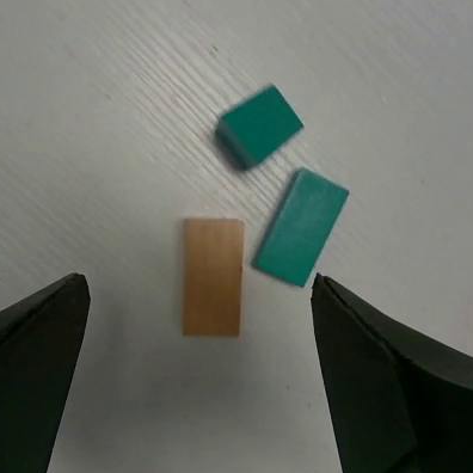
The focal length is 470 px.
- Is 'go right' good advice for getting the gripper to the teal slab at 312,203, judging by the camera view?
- yes
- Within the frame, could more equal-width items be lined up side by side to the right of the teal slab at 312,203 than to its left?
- no
